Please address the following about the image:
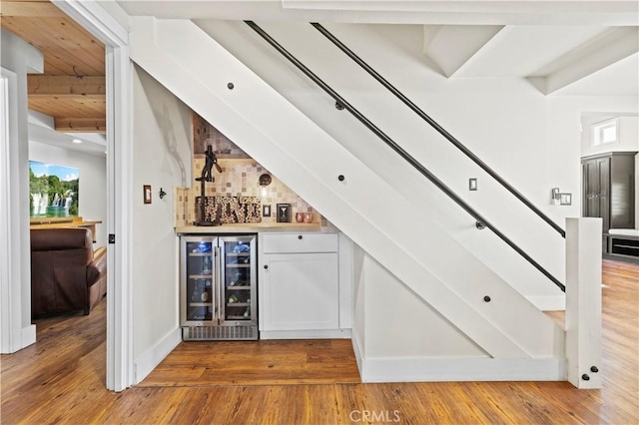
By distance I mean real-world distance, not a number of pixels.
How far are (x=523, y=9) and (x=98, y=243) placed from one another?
9.54 m

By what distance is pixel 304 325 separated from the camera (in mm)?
3041

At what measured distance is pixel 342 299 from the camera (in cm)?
304

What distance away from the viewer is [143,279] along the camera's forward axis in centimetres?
243

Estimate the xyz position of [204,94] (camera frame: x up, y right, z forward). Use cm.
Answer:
(78, -76, 232)

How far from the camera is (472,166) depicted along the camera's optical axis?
354cm

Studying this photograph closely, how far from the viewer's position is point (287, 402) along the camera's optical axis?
6.81ft

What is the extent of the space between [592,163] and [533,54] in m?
6.47

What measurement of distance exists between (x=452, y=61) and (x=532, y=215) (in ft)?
5.79

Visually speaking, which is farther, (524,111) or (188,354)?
(524,111)

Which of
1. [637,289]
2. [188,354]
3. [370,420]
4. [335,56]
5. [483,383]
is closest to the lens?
[370,420]

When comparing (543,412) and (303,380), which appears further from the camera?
(303,380)

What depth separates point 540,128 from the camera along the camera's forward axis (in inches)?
142

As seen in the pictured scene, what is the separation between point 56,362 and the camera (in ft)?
8.59

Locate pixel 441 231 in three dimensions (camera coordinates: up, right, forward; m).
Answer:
(-0.13, 0.80, 2.31)

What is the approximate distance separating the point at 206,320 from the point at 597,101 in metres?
4.54

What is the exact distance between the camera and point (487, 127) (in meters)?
3.57

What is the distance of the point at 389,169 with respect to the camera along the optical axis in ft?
11.5

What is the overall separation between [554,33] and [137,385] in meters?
3.91

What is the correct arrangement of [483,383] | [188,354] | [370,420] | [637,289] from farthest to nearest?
[637,289] > [188,354] > [483,383] > [370,420]

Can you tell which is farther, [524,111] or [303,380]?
[524,111]

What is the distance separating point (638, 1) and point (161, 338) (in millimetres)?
3867

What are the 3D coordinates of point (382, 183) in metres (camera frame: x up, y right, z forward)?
(0.19, 0.42, 2.32)
